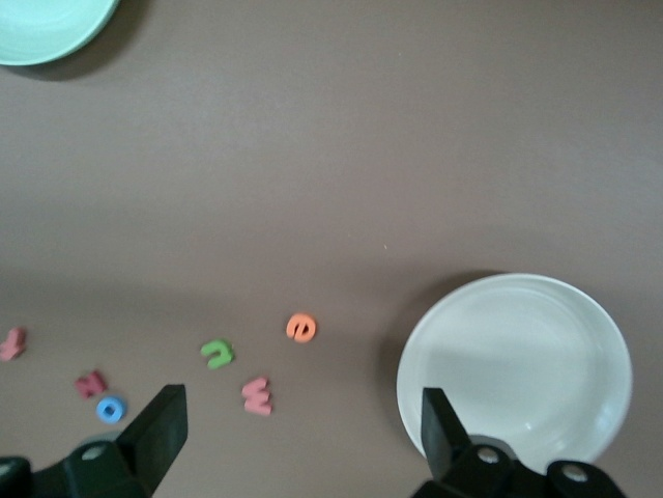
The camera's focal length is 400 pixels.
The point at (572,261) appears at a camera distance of 0.351 m.
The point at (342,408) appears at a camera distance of 0.382 m.
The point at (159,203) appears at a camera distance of 0.364 m.
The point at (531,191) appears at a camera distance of 0.345 m.
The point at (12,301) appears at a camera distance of 0.386 m.
